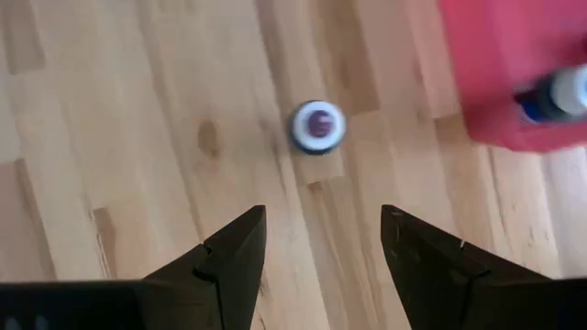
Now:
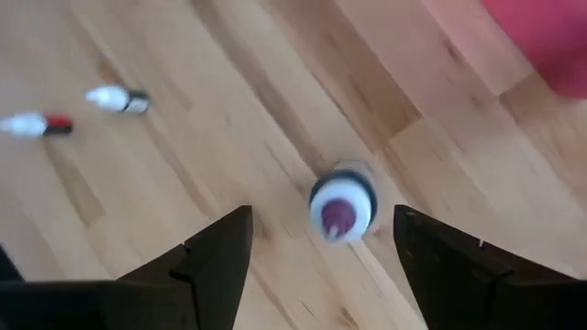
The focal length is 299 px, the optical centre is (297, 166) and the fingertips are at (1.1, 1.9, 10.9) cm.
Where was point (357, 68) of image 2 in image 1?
[349, 53]
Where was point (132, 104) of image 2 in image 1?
out of view
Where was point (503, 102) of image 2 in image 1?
[435, 124]
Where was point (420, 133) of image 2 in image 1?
[373, 121]
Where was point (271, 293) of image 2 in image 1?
[195, 206]
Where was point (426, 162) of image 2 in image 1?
[369, 145]
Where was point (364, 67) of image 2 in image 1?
[355, 54]
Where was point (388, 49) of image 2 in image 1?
[376, 50]
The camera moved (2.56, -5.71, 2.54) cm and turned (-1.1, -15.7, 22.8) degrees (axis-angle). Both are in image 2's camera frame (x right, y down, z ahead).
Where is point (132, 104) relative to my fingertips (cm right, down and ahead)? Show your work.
Same point in image 1: out of view, so can't triangulate
Estimated depth ≈ 23.7 cm
Right of the camera ≈ -13.3 cm
Down from the camera ≈ -5.0 cm
From the fingertips = (right, down, depth) - fingertips = (-13.3, -5.0, 23.7) - (1.1, 1.9, 10.9) = (-14.4, -6.9, 12.8) cm
Between the fingers? no
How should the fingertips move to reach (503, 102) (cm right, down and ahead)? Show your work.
Same point in image 1: (435, 124)
Lens distortion: small
Corrected for the turn = (435, 124) rotated by (1.1, 15.7, -22.8) degrees = (514, 33)
Shift in y = 33 - 102 = -69 px
Pixels from centre = 33 - 166 = -133 px
Depth = (focal length × move down - pixels from centre × move ahead) / shift = (299 × (-5.71) - (-133) × 2.54) / (-69) = (-1707.29 - (-337.82)) / (-69) = -1369.47 / (-69) = 19.8 cm
Right of the camera ≈ 13.8 cm
Down from the camera ≈ -4.4 cm
From the fingertips = (right, down, depth) - fingertips = (13.8, -4.4, 19.8) - (1.1, 1.9, 10.9) = (12.7, -6.3, 8.9) cm
Between the fingers? no
